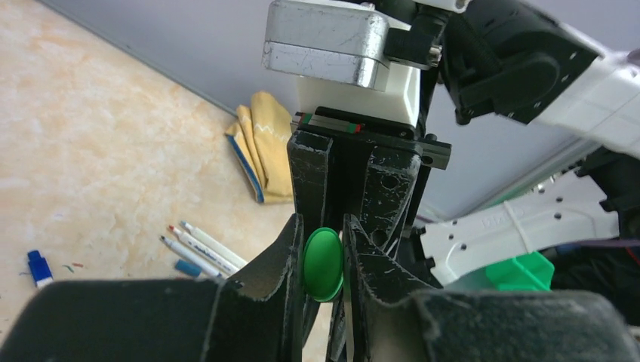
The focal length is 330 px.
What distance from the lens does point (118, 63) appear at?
20.93 inches

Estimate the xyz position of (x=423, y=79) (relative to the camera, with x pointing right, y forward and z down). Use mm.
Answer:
(63, 208, -65)

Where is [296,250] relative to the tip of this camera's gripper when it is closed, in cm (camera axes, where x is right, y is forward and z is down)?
(-1.0, -3.9, 0.4)

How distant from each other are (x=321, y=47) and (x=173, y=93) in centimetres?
53.1

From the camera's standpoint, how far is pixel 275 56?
4.36 inches

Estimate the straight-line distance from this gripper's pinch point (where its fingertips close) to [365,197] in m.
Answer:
0.02

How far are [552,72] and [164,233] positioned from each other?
1.369 feet

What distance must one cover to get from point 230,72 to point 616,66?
1.909 ft

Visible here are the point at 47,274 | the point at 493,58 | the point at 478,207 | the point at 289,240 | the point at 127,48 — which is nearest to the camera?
the point at 289,240

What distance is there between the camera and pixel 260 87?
2.120 ft

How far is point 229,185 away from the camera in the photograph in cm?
50.5

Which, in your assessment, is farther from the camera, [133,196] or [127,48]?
[127,48]

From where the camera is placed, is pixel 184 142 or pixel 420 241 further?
pixel 184 142

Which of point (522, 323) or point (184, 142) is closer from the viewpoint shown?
point (522, 323)

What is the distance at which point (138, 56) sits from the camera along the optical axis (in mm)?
578

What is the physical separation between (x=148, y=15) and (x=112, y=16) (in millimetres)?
72

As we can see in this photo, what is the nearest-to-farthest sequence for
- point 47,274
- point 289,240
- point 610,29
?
point 289,240 < point 47,274 < point 610,29

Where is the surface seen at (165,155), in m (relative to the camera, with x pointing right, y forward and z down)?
(-0.233, 0.474, -0.037)

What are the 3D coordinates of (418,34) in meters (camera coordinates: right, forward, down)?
(0.030, 0.104, -0.047)

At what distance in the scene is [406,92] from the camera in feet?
0.46

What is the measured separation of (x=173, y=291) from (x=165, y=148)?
503mm

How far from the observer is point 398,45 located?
0.11 m

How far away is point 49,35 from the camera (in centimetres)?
48.9

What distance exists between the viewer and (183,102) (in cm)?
55.7

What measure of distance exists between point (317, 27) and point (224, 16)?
21.61 inches

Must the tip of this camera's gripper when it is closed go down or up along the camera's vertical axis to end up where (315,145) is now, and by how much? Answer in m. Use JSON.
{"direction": "up", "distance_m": 0.035}

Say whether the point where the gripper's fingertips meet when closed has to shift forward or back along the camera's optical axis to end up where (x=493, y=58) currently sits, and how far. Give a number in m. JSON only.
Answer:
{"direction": "forward", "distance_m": 0.044}
